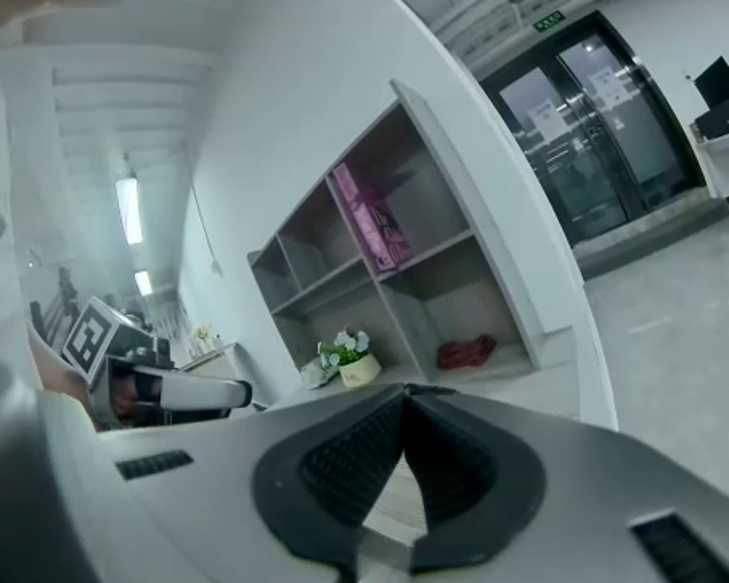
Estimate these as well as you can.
Estimate the distance between the camera and the surface at (607, 248). Report lengths in m. Return JSON.
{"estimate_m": 1.88}
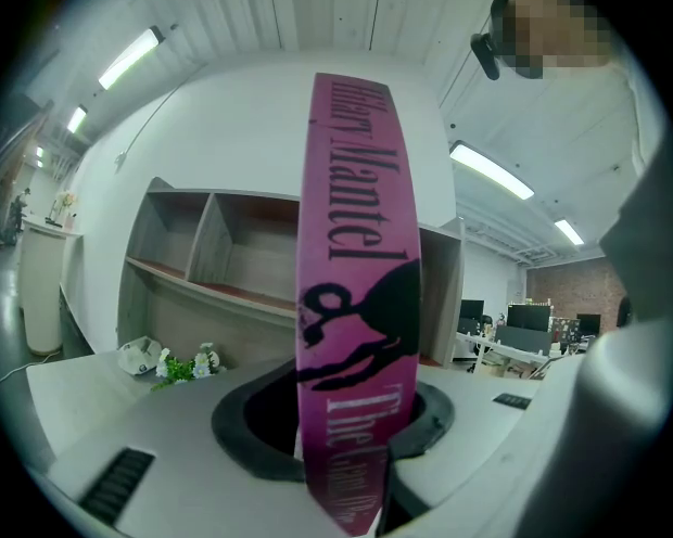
Estimate the distance between the camera and the surface at (269, 260). Report lengths in m. Return JSON.
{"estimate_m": 0.41}
